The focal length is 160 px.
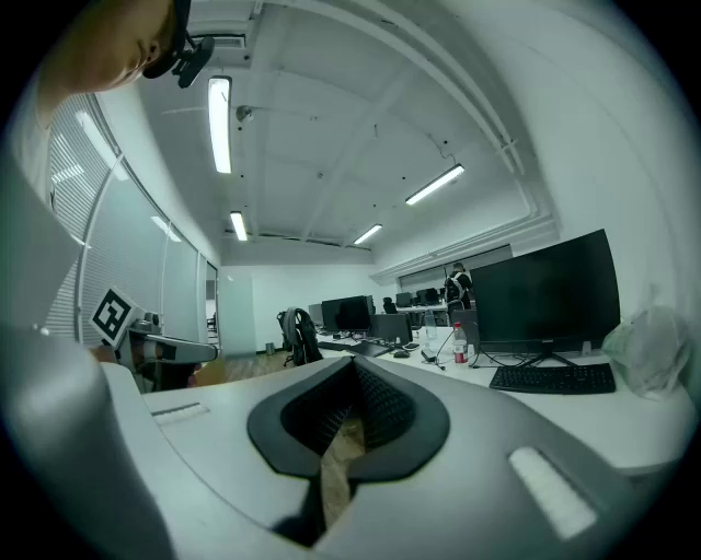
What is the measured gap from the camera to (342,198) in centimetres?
355.0

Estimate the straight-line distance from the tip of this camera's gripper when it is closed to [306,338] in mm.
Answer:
1366

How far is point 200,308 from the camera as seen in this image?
236.3 centimetres

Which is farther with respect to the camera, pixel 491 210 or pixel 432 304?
pixel 432 304

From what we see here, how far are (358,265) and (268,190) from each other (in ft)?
12.47

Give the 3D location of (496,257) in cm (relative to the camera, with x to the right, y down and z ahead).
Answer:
(310.2, -40.3, 284.2)

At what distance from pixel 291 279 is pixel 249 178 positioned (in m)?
2.96

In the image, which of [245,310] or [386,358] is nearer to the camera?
[386,358]

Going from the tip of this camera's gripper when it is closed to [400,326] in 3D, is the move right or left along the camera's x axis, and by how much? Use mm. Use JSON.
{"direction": "right", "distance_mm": 401}

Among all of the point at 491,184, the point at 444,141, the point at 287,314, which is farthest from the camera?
the point at 491,184

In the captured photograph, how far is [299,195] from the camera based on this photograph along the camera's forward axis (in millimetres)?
3357

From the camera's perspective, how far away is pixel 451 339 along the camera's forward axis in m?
1.10

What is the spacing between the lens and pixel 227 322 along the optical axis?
3.54 metres

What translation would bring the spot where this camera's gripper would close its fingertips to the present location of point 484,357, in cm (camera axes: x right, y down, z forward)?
(68.6, 36.1, 54.9)

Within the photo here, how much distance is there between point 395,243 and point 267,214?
12.736ft

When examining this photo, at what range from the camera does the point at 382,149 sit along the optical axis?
2.29 m

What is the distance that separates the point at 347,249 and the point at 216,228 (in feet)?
13.59

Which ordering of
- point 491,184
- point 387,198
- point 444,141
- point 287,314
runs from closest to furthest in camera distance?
1. point 287,314
2. point 444,141
3. point 491,184
4. point 387,198

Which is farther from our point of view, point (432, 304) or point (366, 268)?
point (366, 268)

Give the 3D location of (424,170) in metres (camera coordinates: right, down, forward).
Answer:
(1.400, -2.058, 2.701)

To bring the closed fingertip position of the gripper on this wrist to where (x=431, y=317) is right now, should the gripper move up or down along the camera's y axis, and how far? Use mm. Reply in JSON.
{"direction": "down", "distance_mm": 287}

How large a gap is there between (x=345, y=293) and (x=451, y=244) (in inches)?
136.78

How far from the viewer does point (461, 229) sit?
321.7cm

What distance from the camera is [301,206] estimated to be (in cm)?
375.2

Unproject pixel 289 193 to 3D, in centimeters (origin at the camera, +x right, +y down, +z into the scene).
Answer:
(-135.4, -181.8, 323.1)

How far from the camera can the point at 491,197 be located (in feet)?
8.24

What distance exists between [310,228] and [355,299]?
3361 mm
